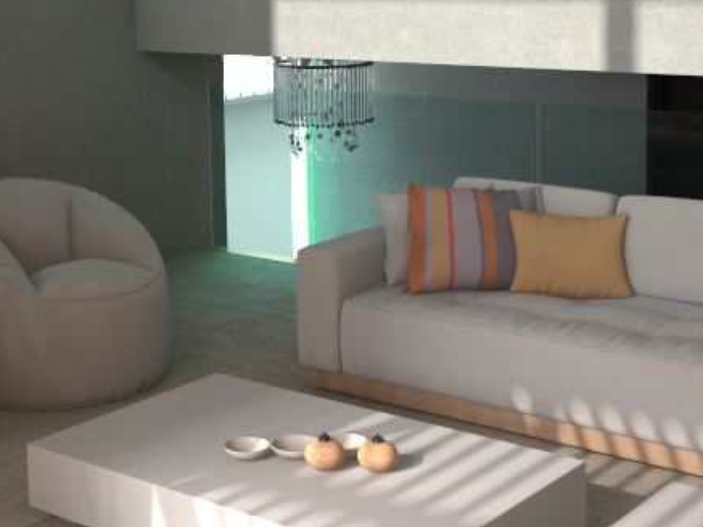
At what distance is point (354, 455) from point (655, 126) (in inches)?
111

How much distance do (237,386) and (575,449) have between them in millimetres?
1195

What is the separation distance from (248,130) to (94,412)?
9.13 ft

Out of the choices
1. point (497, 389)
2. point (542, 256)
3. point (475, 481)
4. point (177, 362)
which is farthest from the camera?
point (177, 362)

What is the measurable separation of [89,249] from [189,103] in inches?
88.1

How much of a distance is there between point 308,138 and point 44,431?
9.41 ft

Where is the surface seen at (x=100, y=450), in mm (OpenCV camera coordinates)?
(-769, 570, 4409)

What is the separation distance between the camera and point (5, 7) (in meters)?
6.85

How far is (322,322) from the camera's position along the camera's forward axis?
5.65m

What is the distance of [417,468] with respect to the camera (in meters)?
4.28

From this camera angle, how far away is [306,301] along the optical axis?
568 cm

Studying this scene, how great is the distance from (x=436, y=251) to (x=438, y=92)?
3085 millimetres

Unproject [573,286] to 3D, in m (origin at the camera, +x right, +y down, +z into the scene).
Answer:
(0.84, 0.08, 5.60)

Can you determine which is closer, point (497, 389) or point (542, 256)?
point (497, 389)

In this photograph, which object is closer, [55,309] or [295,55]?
[55,309]

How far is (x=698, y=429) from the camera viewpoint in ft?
15.8

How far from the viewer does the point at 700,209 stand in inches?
216

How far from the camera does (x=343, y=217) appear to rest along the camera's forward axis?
766 centimetres

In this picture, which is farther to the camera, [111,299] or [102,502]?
[111,299]

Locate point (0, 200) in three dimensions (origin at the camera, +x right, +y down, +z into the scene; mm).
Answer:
(-1464, -258, 5866)

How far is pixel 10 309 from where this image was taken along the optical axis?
5.43 m

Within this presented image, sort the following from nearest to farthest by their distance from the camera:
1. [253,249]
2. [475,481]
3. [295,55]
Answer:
[475,481]
[295,55]
[253,249]

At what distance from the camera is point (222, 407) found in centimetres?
481
